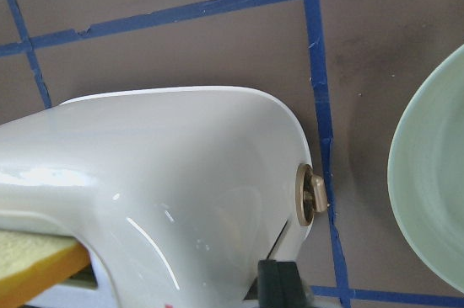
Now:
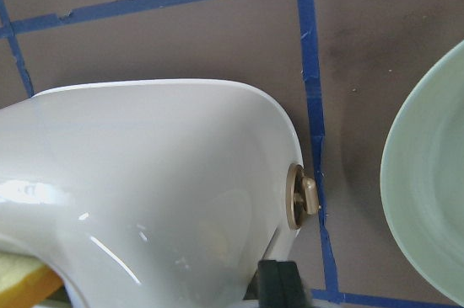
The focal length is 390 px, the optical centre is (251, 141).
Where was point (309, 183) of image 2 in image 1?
[317, 180]
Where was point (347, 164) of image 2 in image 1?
[354, 164]
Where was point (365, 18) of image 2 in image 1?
[369, 28]
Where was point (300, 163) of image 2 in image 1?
[309, 163]
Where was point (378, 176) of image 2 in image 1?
[384, 175]
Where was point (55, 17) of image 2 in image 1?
[73, 32]
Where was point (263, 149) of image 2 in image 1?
[279, 151]
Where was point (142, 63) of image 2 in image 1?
[157, 74]
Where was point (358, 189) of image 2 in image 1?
[365, 188]
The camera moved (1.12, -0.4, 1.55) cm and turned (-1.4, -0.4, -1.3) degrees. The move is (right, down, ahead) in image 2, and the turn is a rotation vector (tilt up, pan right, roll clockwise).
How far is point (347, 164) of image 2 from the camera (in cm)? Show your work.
Match in image 1: (354, 164)
Lens distortion: small
Corrected for the turn = (354, 164) rotated by (1.4, 0.4, 1.3) degrees = (356, 157)
Parallax in x = 356 − 347 = 9 px, too small to triangulate
Estimated depth ≈ 26.2 cm
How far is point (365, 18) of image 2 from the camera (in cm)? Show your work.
Match in image 1: (369, 28)
Lens distortion: small
Corrected for the turn = (369, 28) rotated by (1.4, 0.4, 1.3) degrees = (376, 20)
Parallax in x = 376 − 365 = 11 px
Pixels from centre = 376 − 251 = 125 px
Depth = (focal length × move right − pixels from centre × move ahead) / parallax = (390 × 1.12 − 125 × 1.55) / 11 = (436.8 − 193.75) / 11 = 243.05 / 11 = 22.1 cm
